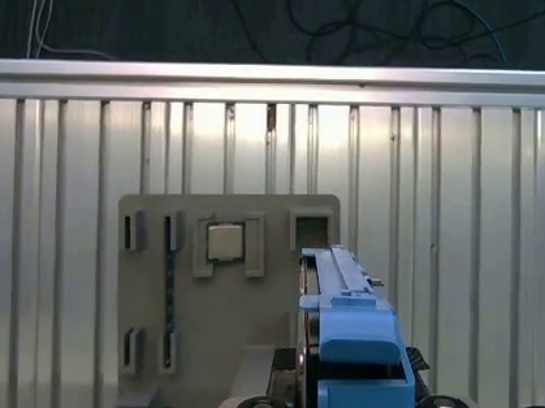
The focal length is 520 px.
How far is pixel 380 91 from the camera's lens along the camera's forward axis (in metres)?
0.490

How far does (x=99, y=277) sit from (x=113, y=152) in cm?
12.0

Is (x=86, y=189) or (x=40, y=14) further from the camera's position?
(x=40, y=14)

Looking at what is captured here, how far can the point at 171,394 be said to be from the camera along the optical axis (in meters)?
0.500

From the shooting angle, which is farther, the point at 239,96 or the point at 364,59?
the point at 364,59

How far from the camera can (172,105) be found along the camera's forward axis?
498mm

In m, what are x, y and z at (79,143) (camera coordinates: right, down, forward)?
(-0.183, -0.058, 0.503)

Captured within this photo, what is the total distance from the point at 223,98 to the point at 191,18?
0.936m

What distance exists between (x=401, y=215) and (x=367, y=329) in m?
0.387

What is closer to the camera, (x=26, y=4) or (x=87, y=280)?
(x=87, y=280)

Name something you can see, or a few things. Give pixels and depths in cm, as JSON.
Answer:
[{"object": "slatted metal table", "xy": [520, 244], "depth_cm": 48.8}, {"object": "grey fixture plate", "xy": [221, 295], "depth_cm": 49.3}]

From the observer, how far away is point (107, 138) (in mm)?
505

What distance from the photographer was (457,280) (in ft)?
1.613

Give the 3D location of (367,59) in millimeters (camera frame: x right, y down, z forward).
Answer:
(249, -381, 1320)

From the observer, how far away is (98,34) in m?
1.346

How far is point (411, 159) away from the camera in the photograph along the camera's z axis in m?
0.492

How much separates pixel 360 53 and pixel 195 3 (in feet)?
1.482

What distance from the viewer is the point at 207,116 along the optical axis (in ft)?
1.632
